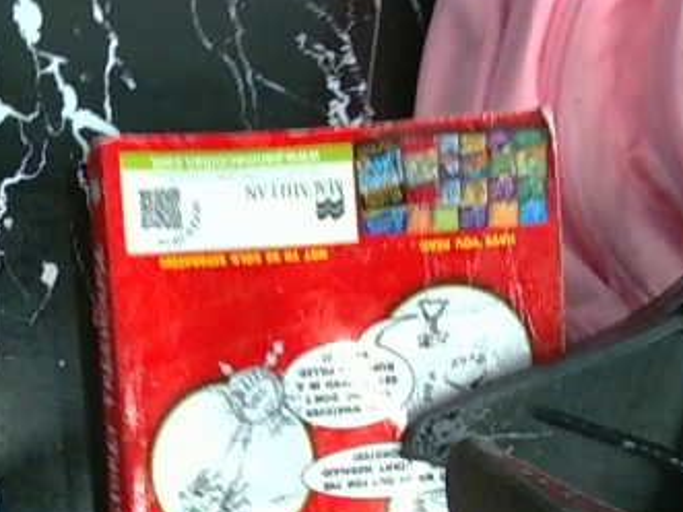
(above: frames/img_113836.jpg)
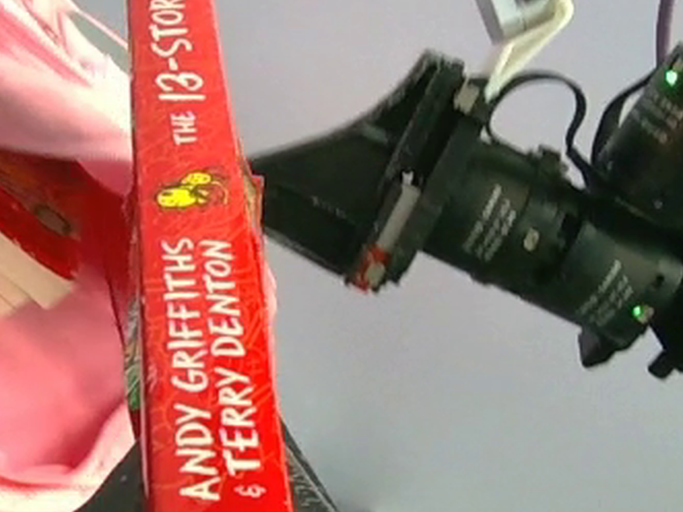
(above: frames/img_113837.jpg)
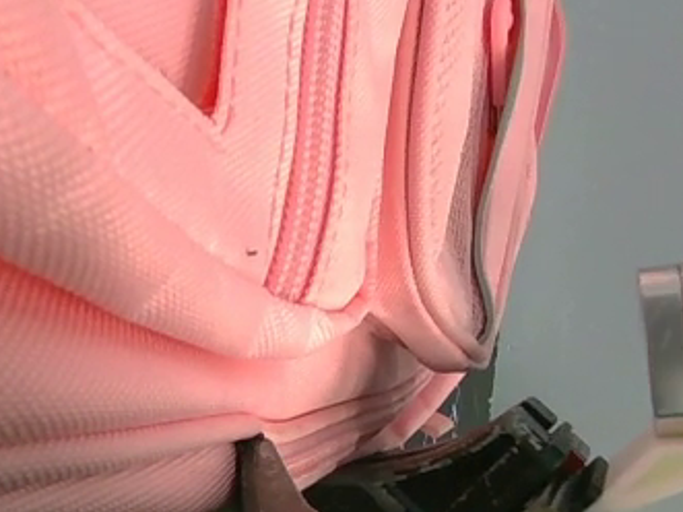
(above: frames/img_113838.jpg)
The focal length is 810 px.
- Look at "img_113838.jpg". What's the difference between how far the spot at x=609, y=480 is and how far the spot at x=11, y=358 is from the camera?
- The spot at x=609, y=480 is more remote from the camera than the spot at x=11, y=358 by 10.7 cm.
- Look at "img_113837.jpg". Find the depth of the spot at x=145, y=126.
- The camera's distance to the spot at x=145, y=126 comes out to 12.7 cm.
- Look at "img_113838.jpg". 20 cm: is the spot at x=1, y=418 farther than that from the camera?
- No.
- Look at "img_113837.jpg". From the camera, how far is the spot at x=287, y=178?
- The camera sees the spot at x=287, y=178 at a depth of 36.0 cm.
